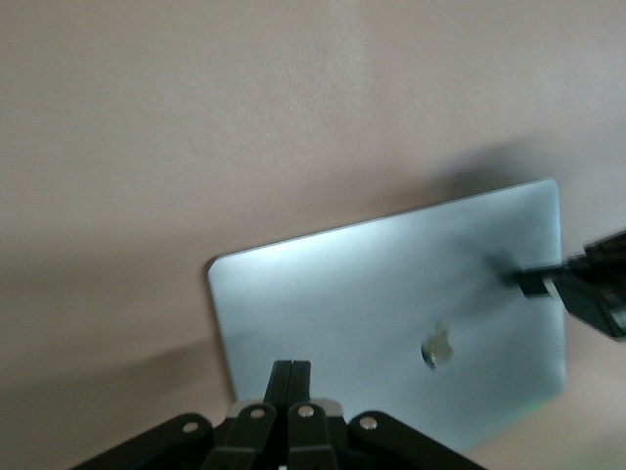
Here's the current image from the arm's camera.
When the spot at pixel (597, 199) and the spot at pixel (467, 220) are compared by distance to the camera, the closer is the spot at pixel (467, 220).
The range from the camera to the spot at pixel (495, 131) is 30.0 cm.
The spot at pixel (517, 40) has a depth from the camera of 29.9 cm.
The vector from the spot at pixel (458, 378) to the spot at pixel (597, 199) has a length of 22.5 cm.
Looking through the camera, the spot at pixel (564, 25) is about 31.8 cm away.
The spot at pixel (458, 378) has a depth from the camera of 30.8 cm.
